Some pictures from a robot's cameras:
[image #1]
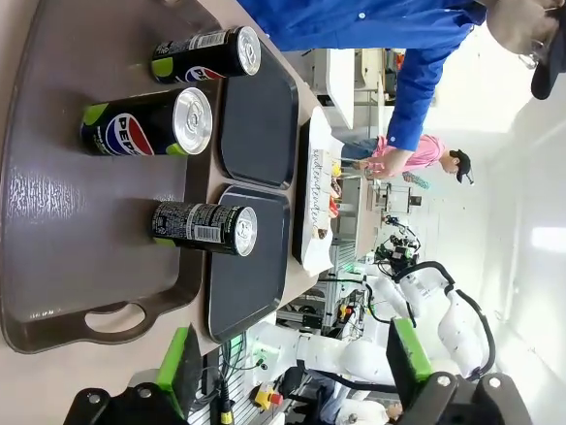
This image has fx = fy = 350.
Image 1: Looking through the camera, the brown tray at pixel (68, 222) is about 0.277 metres away.
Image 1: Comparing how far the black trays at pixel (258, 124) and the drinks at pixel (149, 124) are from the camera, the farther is the black trays.
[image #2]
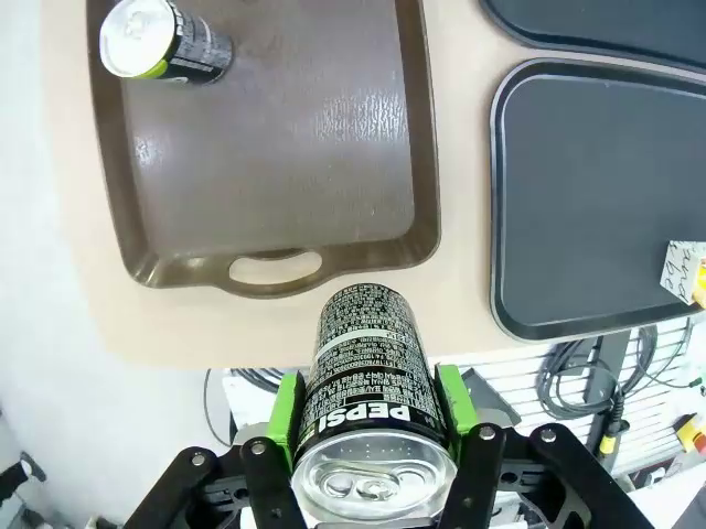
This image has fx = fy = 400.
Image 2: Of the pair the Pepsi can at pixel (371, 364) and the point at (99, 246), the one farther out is the point at (99, 246).
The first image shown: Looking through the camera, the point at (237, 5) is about 0.534 metres away.
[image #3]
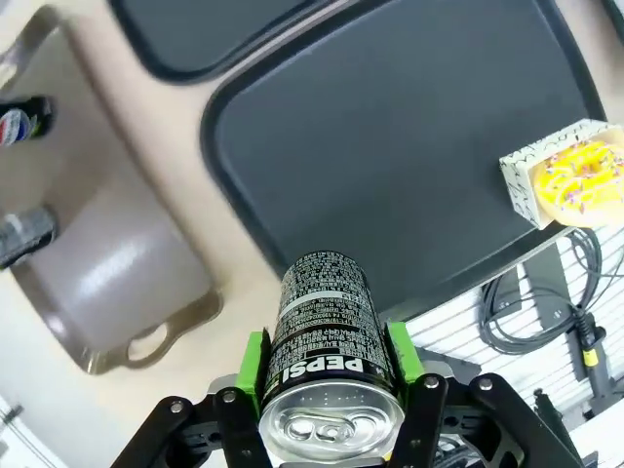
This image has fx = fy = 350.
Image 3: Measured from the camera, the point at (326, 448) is 0.100 metres away.
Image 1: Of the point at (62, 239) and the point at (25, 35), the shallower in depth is the point at (25, 35).
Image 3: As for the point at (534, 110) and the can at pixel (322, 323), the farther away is the point at (534, 110).
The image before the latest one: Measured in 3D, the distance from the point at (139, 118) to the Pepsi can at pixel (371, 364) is 0.312 metres.
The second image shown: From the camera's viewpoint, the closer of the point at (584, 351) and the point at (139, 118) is the point at (139, 118).
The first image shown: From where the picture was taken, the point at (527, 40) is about 0.490 metres away.
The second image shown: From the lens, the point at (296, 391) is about 0.134 metres away.
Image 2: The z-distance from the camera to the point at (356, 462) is 0.103 metres.
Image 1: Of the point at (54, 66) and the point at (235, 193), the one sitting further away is the point at (235, 193).
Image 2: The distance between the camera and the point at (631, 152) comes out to 0.304 metres.
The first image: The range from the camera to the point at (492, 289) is 4.007 metres.
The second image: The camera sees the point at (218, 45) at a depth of 0.246 metres.
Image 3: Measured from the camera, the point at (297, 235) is 0.317 metres away.
